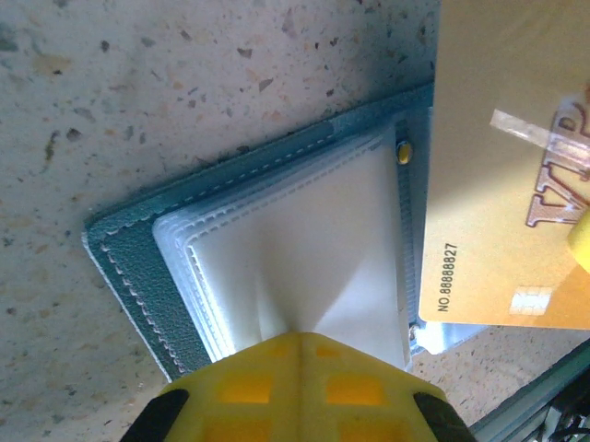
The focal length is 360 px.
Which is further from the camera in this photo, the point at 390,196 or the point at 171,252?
the point at 390,196

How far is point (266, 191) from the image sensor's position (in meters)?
0.073

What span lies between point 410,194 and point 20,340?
0.327 ft

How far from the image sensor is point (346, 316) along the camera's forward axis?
0.098 m

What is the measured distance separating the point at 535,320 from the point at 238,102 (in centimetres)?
9.5

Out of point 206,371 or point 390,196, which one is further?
point 390,196

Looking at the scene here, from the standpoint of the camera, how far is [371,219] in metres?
0.092

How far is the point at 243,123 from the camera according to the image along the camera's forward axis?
0.078 meters

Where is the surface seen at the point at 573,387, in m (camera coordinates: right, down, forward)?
(0.248, 0.148, 0.316)

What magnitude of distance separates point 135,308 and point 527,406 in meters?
0.325

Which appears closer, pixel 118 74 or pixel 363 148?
pixel 118 74

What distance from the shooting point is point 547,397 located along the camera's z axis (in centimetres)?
29.7

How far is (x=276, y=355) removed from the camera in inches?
3.05

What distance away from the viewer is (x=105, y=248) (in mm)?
70

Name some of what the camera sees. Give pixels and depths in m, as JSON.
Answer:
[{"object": "gold credit card", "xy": [498, 166], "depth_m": 0.074}]

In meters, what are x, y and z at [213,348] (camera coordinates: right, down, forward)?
(-0.019, 0.030, 0.084)

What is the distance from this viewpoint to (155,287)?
7.6 centimetres

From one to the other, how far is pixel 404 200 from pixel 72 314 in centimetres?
8.7
